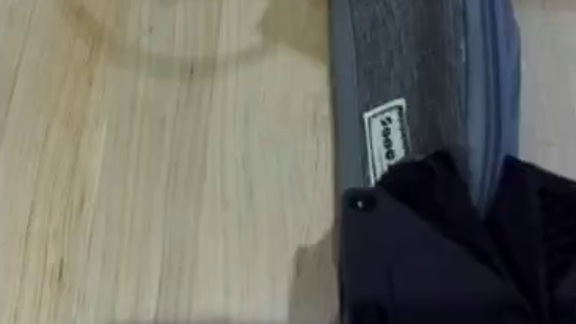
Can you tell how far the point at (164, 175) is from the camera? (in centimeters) Looks like 26.3 centimeters.
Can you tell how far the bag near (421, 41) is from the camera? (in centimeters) Looks like 20.5 centimeters.
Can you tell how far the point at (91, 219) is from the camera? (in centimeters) Looks like 25.5 centimeters.
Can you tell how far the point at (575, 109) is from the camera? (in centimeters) Looks like 28.0 centimeters.
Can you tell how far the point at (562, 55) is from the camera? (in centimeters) Looks like 29.1 centimeters.
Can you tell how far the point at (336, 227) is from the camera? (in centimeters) Looks like 25.6 centimeters.
